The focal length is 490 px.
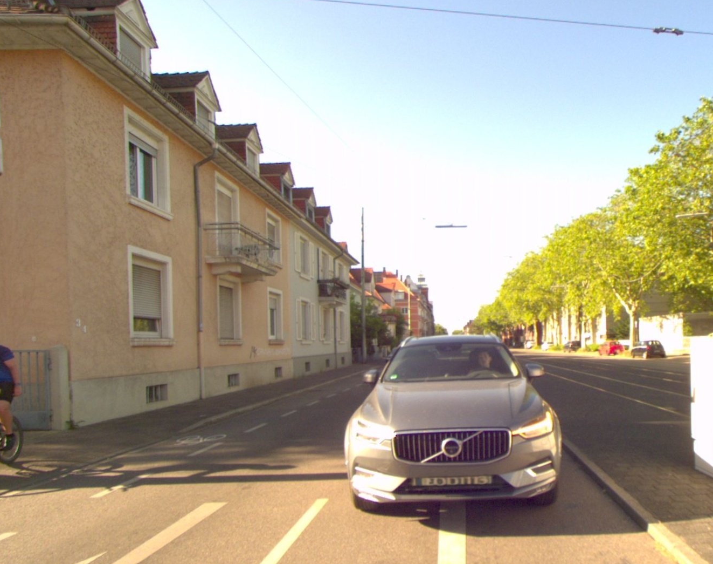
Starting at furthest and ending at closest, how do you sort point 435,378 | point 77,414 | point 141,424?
1. point 141,424
2. point 77,414
3. point 435,378

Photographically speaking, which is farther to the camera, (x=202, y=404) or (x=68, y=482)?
(x=202, y=404)

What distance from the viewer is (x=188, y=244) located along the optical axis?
48.9ft

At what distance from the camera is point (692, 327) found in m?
38.5

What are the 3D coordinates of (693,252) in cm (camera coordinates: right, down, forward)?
(2291, -218, 3030)

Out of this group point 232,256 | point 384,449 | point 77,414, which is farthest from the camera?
point 232,256

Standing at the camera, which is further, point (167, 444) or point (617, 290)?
point (617, 290)

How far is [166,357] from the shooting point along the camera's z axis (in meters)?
13.4

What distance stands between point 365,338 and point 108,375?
28.5 metres

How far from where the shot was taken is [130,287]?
12.6m

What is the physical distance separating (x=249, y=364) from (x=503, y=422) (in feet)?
50.0

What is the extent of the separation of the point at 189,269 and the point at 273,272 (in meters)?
3.62

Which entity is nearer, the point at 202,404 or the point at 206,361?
the point at 202,404

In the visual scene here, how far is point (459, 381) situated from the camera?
23.1 feet

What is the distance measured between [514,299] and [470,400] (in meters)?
71.2

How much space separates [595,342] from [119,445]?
66152 mm

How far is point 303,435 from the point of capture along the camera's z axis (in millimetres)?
9580

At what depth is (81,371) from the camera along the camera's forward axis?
10679 millimetres

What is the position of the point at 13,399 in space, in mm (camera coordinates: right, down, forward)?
(-4469, 1634, 7393)

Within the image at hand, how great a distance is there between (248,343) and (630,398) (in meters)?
12.8

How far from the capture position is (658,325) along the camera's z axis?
4415 centimetres

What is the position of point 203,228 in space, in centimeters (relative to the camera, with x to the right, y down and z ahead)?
(-427, -146, 1584)

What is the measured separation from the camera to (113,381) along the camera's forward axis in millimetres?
11500
